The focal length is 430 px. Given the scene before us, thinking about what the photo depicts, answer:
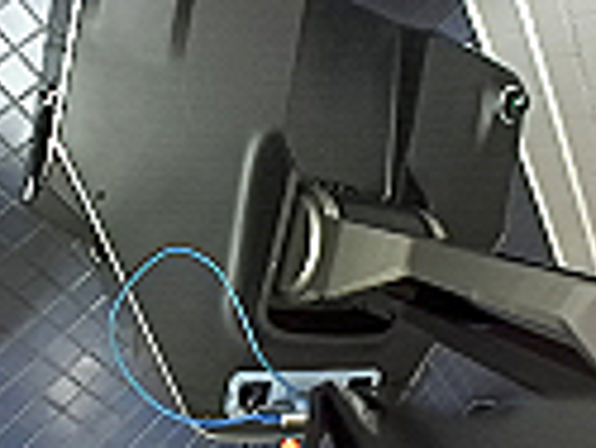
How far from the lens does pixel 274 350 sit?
471 millimetres

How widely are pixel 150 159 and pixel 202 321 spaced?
0.555 feet

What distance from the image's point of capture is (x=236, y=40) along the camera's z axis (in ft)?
1.423

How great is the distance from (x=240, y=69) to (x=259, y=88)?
27mm

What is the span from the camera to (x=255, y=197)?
44.5 cm

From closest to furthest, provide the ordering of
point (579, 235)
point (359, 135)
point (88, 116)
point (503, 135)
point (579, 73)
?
point (88, 116)
point (359, 135)
point (503, 135)
point (579, 73)
point (579, 235)

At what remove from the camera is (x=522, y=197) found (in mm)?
1195

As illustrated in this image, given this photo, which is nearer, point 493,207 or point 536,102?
point 493,207

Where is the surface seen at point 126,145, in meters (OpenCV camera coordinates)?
(-0.159, -0.073, 0.386)

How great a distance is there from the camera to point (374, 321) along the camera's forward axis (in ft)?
1.882

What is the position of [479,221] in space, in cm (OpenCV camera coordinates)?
(26.2, -0.3, 64.7)

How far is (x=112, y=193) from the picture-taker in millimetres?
381

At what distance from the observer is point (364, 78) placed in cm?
56.5

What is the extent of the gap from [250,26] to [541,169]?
1.022 metres

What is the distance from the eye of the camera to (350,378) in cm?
53.9

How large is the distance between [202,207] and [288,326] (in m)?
0.163

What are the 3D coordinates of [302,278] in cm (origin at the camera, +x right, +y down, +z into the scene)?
(0.4, 5.2, 40.9)

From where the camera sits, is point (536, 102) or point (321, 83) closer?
point (321, 83)

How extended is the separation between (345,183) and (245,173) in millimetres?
150

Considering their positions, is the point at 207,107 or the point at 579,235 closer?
the point at 207,107

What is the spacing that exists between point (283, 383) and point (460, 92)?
445mm

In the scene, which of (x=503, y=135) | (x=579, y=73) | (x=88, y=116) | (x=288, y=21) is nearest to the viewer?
(x=88, y=116)

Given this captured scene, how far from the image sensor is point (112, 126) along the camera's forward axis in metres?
0.378
